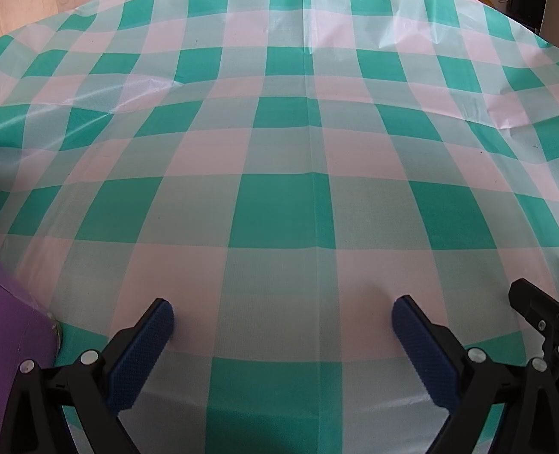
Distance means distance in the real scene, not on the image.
Q: how far is it the spot at pixel (350, 380) to the spot at pixel (219, 282)
Reply in plain English.
A: Roughly 7.8 cm.
Q: I want to know how far the spot at pixel (335, 227) is from the camera. Reply in plain English.
A: I'd estimate 14.5 cm.
Q: From this vantage point, how far off is the spot at pixel (350, 380)? Reply in plain English.
A: Looks like 9.7 cm.
Q: quick q: the spot at pixel (379, 316) farther from cam than the spot at pixel (436, 216)?
A: no
Q: What distance is there between the spot at pixel (142, 186) and the spot at pixel (335, 227)? Reply in plain English.
A: Around 13.4 cm.
